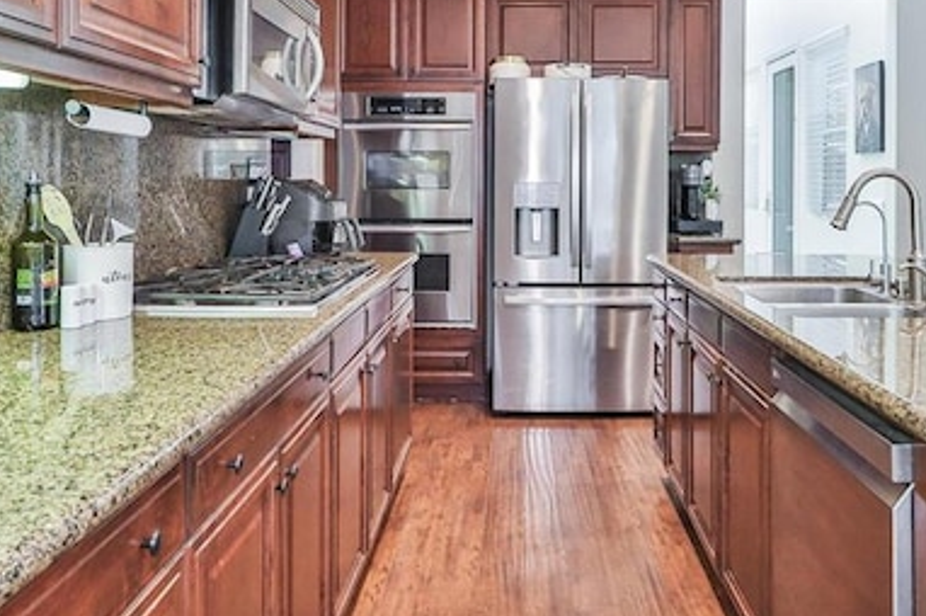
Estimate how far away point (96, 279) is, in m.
1.797
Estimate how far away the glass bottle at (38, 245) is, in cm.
171.7
